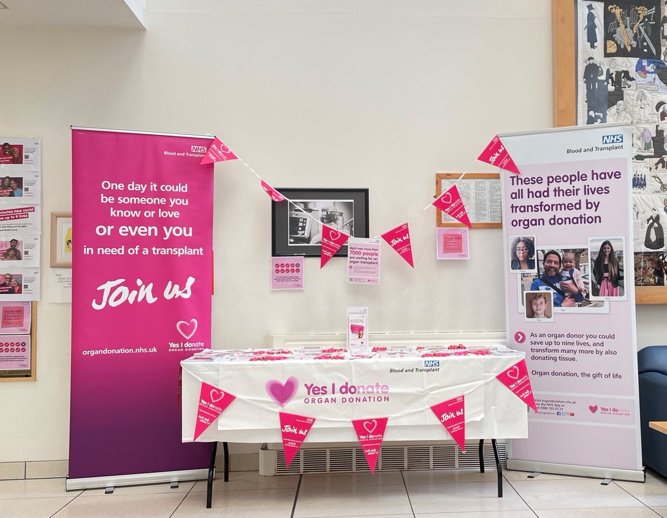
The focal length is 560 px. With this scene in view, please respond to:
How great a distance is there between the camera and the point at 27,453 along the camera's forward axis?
11.0 ft

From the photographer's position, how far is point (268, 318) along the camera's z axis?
11.5 feet

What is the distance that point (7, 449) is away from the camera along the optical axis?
3.34 meters

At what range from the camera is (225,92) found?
3.56 metres

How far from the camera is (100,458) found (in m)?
3.13

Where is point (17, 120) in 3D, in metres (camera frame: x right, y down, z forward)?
(-1.95, -0.85, 3.45)

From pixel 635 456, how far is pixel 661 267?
4.02 feet

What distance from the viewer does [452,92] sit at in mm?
3645

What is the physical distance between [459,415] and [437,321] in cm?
82

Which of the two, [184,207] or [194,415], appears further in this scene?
[184,207]

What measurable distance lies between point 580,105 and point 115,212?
2964mm

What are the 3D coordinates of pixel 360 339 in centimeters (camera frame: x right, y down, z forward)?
(15, 45, 314)

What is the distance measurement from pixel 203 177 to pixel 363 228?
1032 millimetres

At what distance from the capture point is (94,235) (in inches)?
124

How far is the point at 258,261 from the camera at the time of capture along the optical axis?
352 centimetres

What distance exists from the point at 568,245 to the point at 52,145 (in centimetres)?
320

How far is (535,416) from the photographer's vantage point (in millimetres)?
3322

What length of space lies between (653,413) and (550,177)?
4.82ft

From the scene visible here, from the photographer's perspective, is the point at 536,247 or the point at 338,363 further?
the point at 536,247

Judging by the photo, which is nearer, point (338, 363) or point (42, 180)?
point (338, 363)

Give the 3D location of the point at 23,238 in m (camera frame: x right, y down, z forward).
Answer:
(-1.90, -0.13, 3.41)
